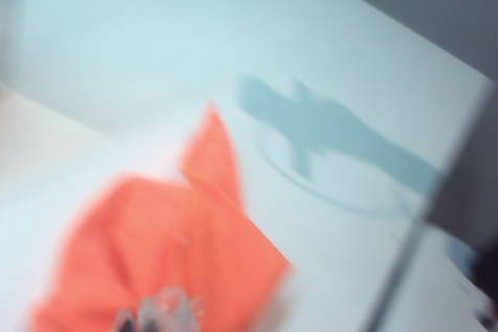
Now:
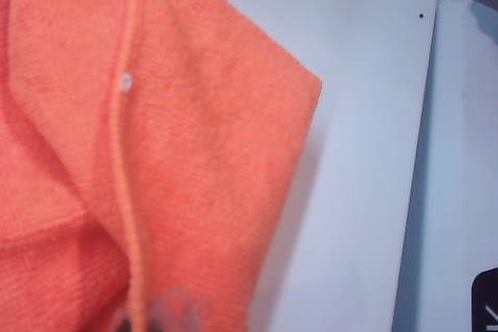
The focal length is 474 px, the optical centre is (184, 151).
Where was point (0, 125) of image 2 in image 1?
[107, 252]
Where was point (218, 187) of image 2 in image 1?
[212, 312]
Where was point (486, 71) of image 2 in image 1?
[449, 296]
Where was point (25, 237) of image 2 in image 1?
[109, 311]
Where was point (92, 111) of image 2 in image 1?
[157, 255]
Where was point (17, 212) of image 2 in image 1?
[107, 298]
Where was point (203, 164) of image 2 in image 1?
[207, 297]
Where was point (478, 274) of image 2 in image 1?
out of view
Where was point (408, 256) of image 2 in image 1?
out of view
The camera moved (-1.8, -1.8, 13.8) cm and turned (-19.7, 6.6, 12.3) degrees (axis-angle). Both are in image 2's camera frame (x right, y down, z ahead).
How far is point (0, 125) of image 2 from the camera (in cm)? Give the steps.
Match in image 1: (107, 252)
Lens distortion: small
Corrected for the turn = (107, 252) rotated by (19.7, -6.6, -12.3) degrees = (58, 109)
Parallax in x = 58 - 0 = 58 px
Pixels from centre = 58 - 184 = -126 px
Depth = (focal length * move right - pixels from centre * move ahead) / parallax = (474 * (-1.8) - (-126) * 13.8) / 58 = (-853.2 - (-1738.8)) / 58 = 885.6 / 58 = 15.3 cm
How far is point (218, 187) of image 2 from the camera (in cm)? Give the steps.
Match in image 1: (212, 312)
Lens distortion: small
Corrected for the turn = (212, 312) rotated by (19.7, -6.6, -12.3) degrees = (172, 141)
Parallax in x = 172 - 218 = -46 px
Pixels from centre = 172 - 184 = -12 px
Depth = (focal length * move right - pixels from centre * move ahead) / parallax = (474 * (-1.8) - (-12) * 13.8) / (-46) = (-853.2 - (-165.6)) / (-46) = -687.6 / (-46) = 14.9 cm
